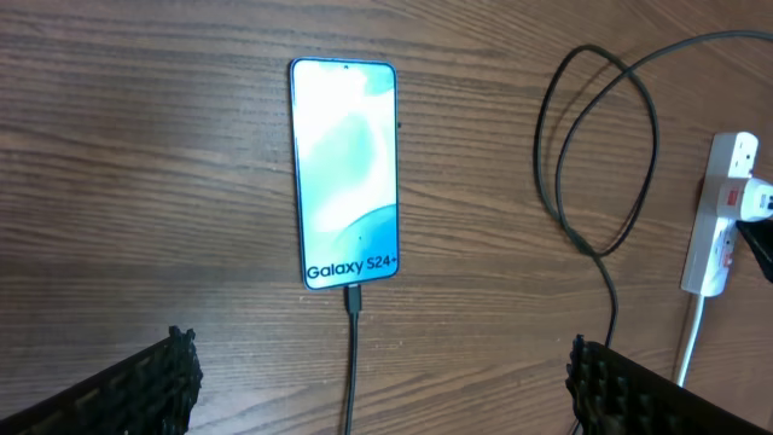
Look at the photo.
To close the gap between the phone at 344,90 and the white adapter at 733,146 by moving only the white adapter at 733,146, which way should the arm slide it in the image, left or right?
left
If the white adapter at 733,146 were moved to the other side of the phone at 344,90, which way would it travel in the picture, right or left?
left
